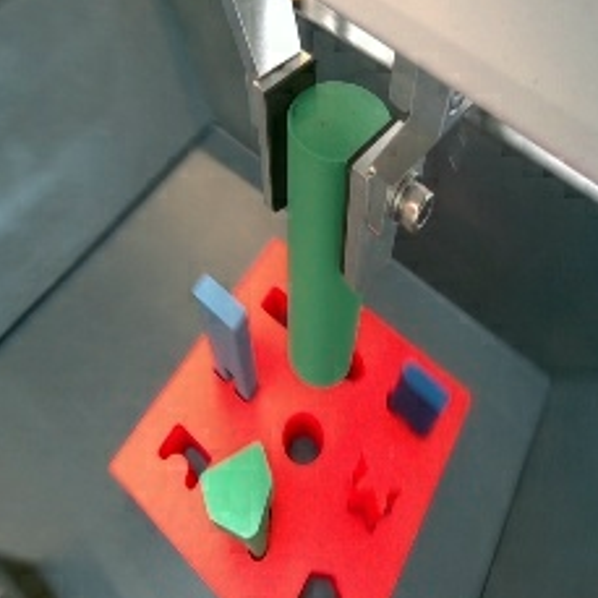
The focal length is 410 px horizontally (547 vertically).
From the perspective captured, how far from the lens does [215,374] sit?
1.240 feet

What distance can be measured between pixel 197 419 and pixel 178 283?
15.6 cm

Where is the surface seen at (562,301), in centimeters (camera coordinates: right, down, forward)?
(25.2, 0.2, 38.2)

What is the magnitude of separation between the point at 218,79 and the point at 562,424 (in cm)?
50.2

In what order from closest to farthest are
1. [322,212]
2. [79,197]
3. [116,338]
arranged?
1. [322,212]
2. [116,338]
3. [79,197]

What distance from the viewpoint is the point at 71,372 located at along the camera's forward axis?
431 mm

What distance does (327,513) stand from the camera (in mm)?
331

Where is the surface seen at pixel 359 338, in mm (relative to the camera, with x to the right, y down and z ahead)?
(59, 29, 396)

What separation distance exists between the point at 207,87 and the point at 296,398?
0.37m

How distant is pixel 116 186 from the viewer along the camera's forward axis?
1.659ft

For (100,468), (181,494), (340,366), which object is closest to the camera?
(340,366)

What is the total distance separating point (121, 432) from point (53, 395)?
0.266 ft

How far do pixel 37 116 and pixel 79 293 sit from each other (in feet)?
0.51

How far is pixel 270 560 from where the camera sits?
1.039 feet

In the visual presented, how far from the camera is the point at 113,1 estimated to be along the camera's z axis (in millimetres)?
503

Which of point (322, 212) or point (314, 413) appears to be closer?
point (322, 212)

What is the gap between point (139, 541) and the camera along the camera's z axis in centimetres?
36.6

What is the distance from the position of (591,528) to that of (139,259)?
0.49m

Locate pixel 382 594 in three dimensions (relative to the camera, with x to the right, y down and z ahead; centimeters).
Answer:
(6.4, 17.0, 30.8)

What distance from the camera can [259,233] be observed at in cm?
50.6

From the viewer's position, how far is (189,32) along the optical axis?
0.54 metres

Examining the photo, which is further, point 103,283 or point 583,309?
point 103,283

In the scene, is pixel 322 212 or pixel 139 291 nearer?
pixel 322 212
